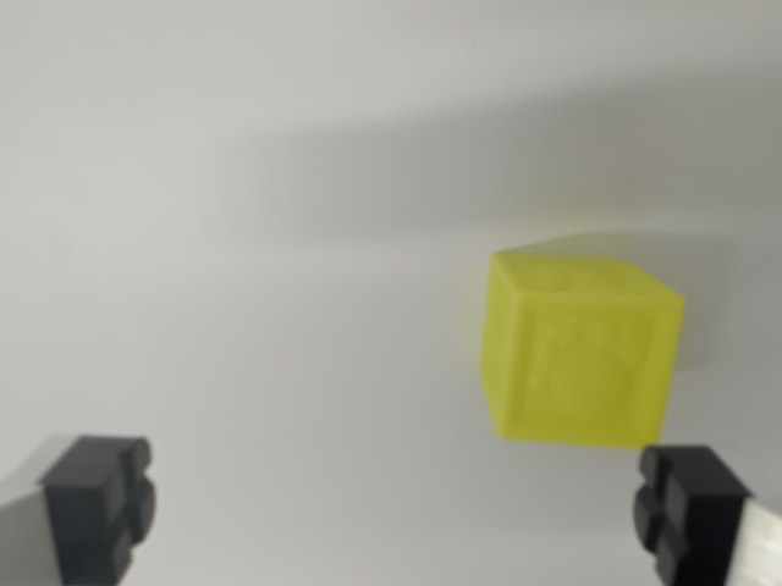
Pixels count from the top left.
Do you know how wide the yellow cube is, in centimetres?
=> 6.7 centimeters
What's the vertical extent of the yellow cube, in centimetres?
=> 5.5 centimeters
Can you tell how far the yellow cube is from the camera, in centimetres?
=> 20.1 centimeters
